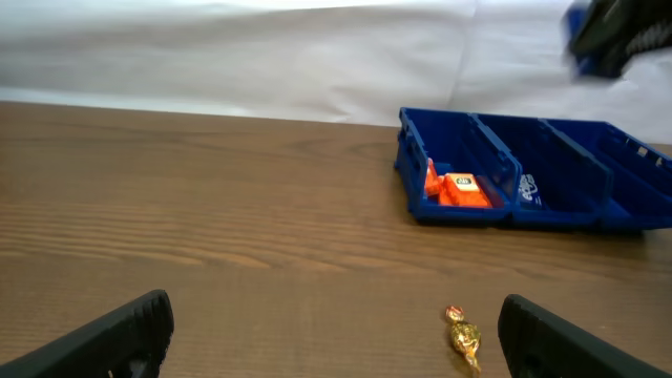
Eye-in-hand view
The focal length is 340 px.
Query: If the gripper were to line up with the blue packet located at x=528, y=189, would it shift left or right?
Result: right
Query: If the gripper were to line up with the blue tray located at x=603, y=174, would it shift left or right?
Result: right
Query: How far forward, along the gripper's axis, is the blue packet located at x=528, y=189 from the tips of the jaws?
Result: around 32.2 cm
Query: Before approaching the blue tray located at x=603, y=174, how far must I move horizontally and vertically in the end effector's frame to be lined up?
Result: right by 27.2 cm and down by 7.0 cm
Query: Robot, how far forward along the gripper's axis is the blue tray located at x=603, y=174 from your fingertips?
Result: around 27.3 cm
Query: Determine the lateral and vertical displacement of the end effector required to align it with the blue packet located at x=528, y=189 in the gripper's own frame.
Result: right by 22.9 cm and down by 11.4 cm
